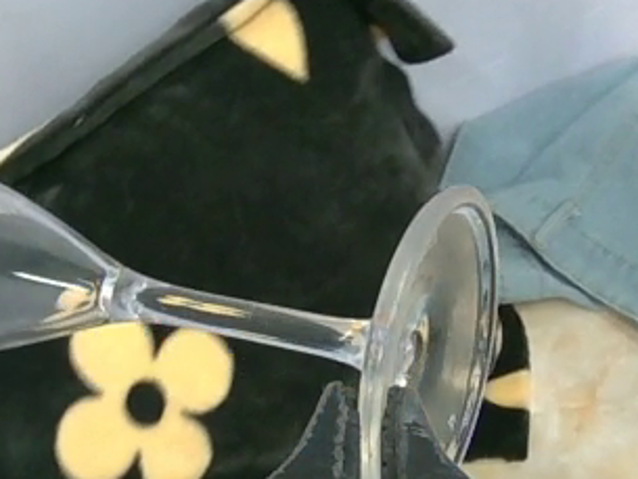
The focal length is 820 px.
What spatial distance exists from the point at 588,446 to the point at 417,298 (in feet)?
1.56

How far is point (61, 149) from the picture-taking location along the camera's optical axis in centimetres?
47.1

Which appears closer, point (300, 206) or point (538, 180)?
point (300, 206)

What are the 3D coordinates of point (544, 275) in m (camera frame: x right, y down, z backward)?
(0.183, 0.029, -0.651)

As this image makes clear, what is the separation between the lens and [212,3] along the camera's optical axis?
0.50m

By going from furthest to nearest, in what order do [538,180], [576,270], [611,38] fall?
[611,38] → [538,180] → [576,270]

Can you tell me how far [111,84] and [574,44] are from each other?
0.46m

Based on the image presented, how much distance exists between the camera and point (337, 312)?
0.48 m

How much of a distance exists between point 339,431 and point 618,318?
1.897ft

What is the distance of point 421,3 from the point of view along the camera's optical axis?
24.96 inches

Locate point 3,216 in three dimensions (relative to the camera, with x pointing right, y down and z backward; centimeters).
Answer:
(-7.7, -0.5, -20.5)

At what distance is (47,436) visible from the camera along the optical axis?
420mm

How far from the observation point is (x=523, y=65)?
2.424 ft

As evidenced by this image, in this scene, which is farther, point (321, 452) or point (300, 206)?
point (300, 206)

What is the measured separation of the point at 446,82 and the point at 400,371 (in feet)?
1.90

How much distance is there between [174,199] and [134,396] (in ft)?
0.36

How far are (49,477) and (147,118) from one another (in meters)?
0.20

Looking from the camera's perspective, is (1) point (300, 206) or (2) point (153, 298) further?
(1) point (300, 206)

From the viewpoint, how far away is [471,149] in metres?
0.73

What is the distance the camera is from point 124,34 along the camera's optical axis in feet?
1.74

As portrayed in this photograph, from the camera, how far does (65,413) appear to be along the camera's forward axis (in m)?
0.42

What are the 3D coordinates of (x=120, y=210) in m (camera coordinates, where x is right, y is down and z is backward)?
(-0.107, -0.015, -0.453)

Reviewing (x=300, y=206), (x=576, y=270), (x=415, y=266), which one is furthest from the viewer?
(x=576, y=270)
